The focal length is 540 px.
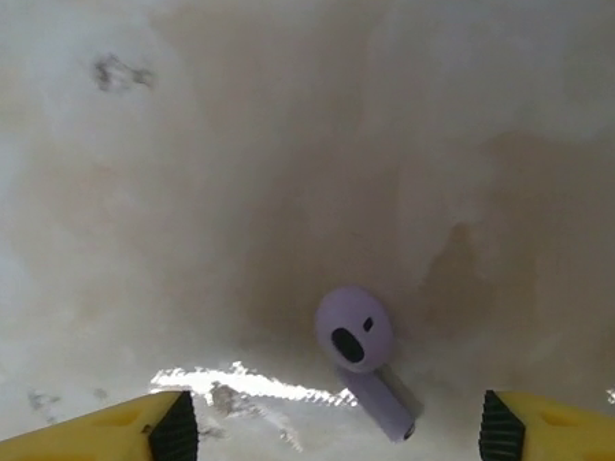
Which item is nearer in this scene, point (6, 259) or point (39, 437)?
point (39, 437)

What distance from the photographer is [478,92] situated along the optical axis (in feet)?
0.29

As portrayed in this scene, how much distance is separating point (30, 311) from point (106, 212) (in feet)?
0.10

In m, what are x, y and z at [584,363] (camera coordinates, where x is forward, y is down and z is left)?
(0.095, 0.024, -0.050)

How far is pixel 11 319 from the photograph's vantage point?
0.412 feet

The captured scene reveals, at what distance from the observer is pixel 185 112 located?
104 millimetres

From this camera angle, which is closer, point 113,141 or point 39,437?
point 39,437

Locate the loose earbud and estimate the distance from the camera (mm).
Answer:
(356,339), 90 mm

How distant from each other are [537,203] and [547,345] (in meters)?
0.03

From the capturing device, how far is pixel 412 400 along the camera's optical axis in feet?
0.34

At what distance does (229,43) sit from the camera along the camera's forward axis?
9.9cm

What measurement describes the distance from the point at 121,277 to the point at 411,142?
0.218 ft

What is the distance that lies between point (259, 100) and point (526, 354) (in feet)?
0.22

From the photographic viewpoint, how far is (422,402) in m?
0.10

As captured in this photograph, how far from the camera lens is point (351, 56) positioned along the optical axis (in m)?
0.09

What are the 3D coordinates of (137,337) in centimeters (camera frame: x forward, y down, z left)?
(11.8, 2.3, 3.6)

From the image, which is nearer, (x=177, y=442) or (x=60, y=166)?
(x=177, y=442)

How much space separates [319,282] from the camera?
0.344 feet
